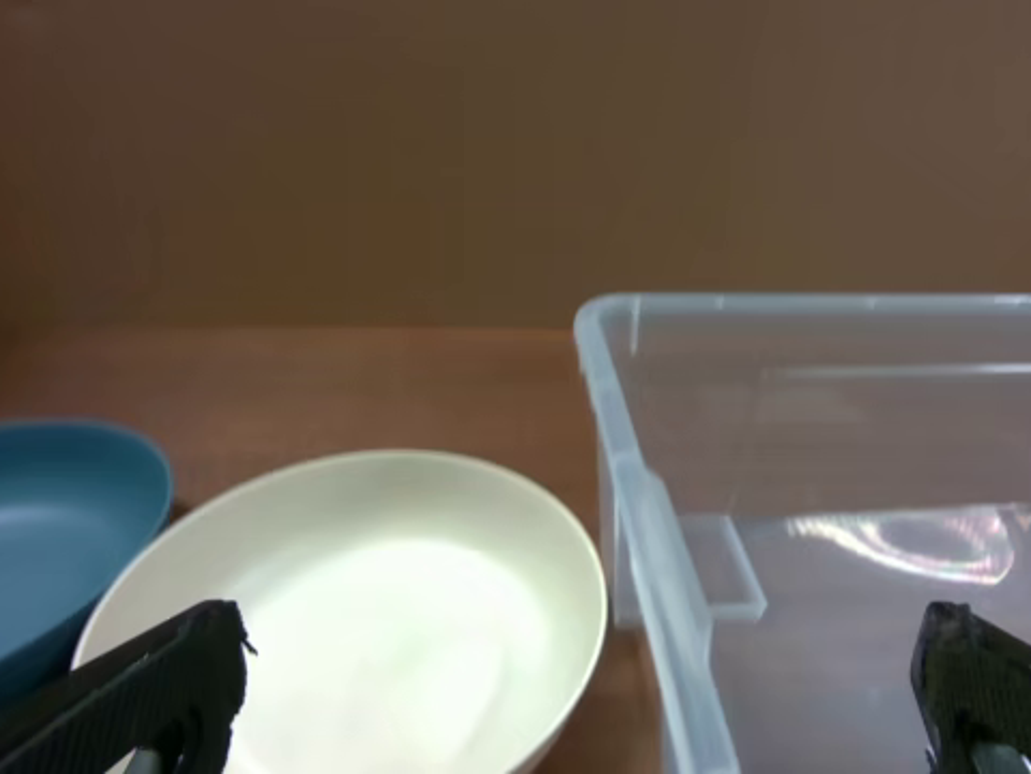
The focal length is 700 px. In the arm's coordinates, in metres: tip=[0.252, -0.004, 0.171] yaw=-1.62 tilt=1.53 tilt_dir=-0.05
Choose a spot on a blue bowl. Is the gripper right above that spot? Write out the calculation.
Blue bowl: at (31, 497)
Going straight down, the gripper lands: below the image
Gap right in the image ~ -0.297 m
Gap up in the image ~ 0.236 m
Image right, in the arm's axes = (cos(yaw), sin(yaw)) = (cos(-1.62), sin(-1.62)) = (-0.049, -0.999)
Image up, in the arm's axes = (-sin(yaw), cos(yaw)) = (0.999, -0.049)
Move = gap right * image right + gap up * image up = -0.297 * (-0.049, -0.999) + 0.236 * (0.999, -0.049) = (0.250, 0.285) m
Target = tip + move = (0.252, -0.004) + (0.250, 0.285) = (0.502, 0.281) m
Distance to move = sqrt(0.250**2 + 0.285**2) = 0.379 m
Lined up (within 0.02 m)? 0.379 >= 0.02, so no
